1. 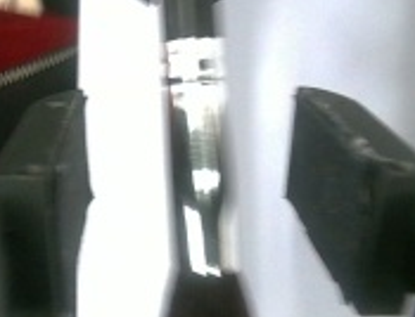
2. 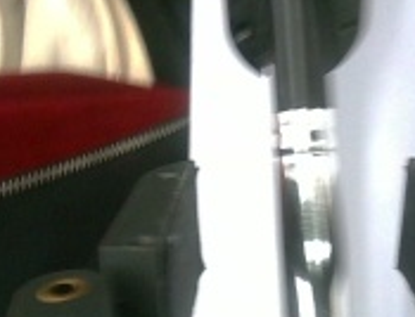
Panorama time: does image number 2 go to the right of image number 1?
no
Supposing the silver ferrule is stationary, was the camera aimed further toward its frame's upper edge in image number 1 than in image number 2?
no
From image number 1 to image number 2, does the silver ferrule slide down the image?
yes
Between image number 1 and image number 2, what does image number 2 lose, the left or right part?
right
